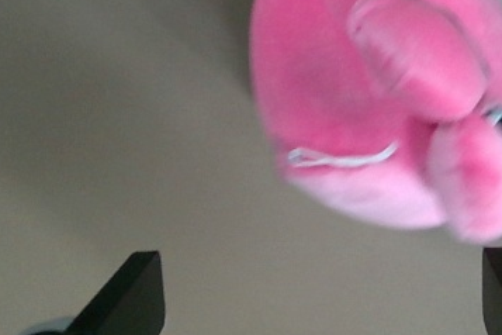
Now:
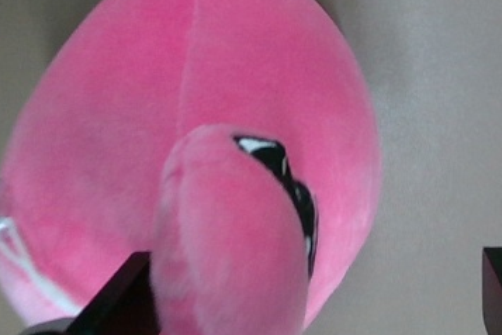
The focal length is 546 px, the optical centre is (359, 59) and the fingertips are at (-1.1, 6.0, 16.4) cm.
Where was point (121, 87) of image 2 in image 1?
[301, 37]
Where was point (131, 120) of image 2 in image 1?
[319, 46]
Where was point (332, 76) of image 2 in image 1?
out of view
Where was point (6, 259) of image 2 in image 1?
[311, 167]
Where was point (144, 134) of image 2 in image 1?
[331, 47]
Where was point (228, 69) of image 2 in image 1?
out of view
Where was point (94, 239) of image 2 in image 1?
[347, 121]
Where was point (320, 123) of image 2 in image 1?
out of view
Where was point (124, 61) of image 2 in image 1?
[292, 24]
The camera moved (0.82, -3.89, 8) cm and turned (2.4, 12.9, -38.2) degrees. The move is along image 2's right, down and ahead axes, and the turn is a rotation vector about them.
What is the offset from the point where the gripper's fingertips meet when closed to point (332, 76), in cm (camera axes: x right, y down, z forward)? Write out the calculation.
In image 1: out of view, so can't triangulate
Depth ≈ 20.2 cm
Right of the camera = (x - centre x) * depth / focal length = (332 - 359) * 20.2 / 546 = -1.0 cm
Down from the camera = (y - centre y) * depth / focal length = (76 - 59) * 20.2 / 546 = 0.6 cm
Offset = (right, down, depth) - fingertips = (-1.0, 0.6, 20.2) - (-1.1, 6.0, 16.4) = (0.1, -5.4, 3.8) cm
Between the fingers? no
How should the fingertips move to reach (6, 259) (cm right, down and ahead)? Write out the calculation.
In image 1: (311, 167)
Lens distortion: small
Corrected for the turn = (311, 167) rotated by (-2.4, -12.9, 38.2) degrees = (121, 98)
Disparity in y = 98 - 259 = -161 px
Pixels from centre = 98 - 59 = 39 px
Depth = (focal length * move down - pixels from centre * move ahead) / disparity = (546 * (-3.89) - 39 * 8) / (-161) = (-2123.94 - 312) / (-161) = -2435.94 / (-161) = 15.1 cm
Right of the camera ≈ -9.9 cm
Down from the camera ≈ 5.6 cm
Offset = (right, down, depth) - fingertips = (-9.9, 5.6, 15.1) - (-1.1, 6.0, 16.4) = (-8.8, -0.4, -1.3) cm
Between the fingers? no
